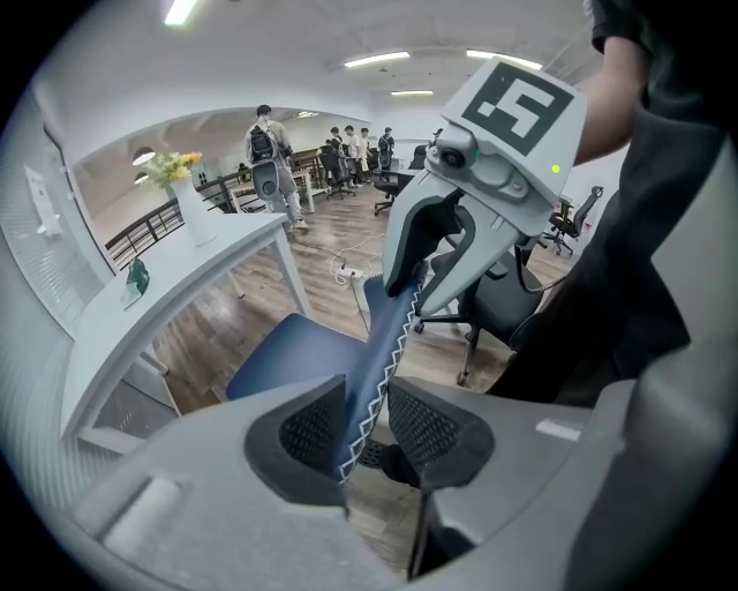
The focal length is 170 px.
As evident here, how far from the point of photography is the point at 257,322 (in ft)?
3.94

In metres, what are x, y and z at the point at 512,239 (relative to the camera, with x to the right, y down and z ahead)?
(0.098, -0.036, 0.095)

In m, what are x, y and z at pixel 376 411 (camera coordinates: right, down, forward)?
(0.006, 0.072, 0.094)

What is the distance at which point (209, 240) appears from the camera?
1.564 feet

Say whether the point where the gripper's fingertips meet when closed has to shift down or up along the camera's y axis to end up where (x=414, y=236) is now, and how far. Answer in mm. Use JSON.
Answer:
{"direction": "up", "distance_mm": 104}

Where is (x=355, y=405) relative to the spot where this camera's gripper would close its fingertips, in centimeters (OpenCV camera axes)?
(-1.5, 1.6, -1.5)

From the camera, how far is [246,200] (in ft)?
9.48

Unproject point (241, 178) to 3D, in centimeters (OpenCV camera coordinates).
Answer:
(-256.5, -234.6, 270.1)

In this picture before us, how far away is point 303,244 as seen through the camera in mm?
2070

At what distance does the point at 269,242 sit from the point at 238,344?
0.93 metres

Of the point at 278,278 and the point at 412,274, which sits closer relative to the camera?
the point at 412,274

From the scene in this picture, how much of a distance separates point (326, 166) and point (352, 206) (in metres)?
1.17

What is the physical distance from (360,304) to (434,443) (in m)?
1.24

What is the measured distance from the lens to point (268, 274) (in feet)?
5.34

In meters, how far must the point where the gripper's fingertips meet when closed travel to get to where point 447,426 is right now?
0.07

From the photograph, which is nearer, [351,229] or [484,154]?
[484,154]

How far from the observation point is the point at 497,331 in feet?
1.90

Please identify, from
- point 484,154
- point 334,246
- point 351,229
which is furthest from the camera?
point 351,229

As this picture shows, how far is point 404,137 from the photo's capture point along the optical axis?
435.6 cm

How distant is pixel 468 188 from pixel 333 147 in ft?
13.37

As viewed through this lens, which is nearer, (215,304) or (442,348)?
(442,348)

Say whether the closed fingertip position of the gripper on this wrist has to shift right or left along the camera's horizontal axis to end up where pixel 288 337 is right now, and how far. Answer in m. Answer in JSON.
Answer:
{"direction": "left", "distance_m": 0.304}

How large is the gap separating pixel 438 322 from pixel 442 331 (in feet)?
0.24

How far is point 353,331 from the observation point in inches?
44.33

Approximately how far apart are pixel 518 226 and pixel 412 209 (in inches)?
3.26

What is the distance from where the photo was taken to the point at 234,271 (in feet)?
5.61

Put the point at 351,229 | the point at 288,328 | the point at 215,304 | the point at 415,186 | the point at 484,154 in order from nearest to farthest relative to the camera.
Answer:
the point at 484,154, the point at 415,186, the point at 288,328, the point at 215,304, the point at 351,229
